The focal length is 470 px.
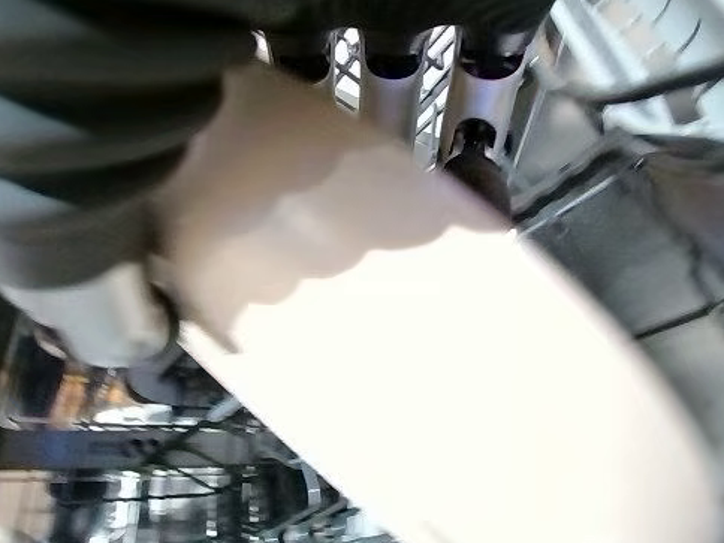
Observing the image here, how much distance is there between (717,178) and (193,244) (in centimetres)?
21.1

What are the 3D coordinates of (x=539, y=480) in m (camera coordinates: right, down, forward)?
(0.029, 0.035, 0.081)

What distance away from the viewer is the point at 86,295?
0.07m

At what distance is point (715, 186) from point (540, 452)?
0.575ft

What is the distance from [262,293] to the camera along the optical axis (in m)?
0.08

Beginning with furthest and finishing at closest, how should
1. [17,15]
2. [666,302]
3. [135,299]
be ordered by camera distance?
[666,302]
[135,299]
[17,15]

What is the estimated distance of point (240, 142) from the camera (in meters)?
0.08

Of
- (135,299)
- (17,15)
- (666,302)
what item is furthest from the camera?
(666,302)

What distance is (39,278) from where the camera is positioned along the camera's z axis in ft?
0.20

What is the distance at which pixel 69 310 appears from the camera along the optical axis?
66 mm

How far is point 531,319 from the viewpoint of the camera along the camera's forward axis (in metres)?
0.08

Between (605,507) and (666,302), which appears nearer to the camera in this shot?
(605,507)

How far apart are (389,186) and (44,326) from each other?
5.9 cm

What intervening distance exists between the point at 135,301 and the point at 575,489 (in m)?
0.08

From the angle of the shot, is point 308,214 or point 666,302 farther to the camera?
point 666,302

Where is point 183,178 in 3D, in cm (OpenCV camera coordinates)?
(-3.1, -1.6, 7.9)

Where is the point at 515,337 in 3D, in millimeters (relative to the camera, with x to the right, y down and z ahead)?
(25, 11, 79)

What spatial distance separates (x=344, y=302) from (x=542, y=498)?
1.83 inches

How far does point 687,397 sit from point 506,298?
0.558ft

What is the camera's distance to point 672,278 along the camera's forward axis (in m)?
0.21

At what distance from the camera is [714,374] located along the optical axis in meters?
0.20

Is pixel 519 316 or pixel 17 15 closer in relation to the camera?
pixel 17 15

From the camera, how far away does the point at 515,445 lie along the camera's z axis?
80 millimetres
